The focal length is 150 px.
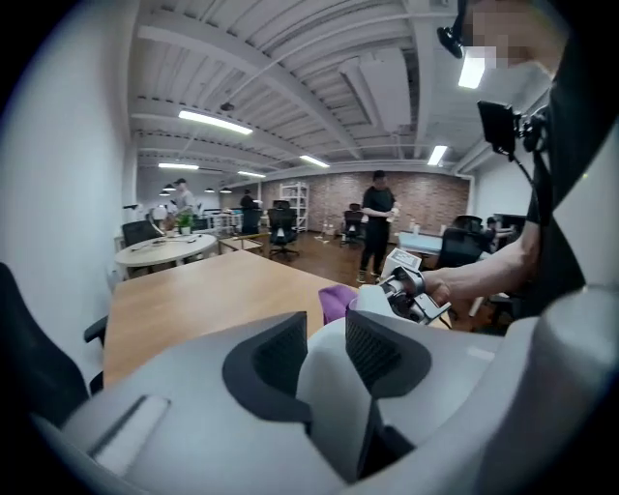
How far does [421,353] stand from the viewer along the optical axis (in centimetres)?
5.3

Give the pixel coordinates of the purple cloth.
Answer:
(336, 297)

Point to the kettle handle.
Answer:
[328, 393]

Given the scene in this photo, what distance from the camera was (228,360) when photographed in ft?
0.183
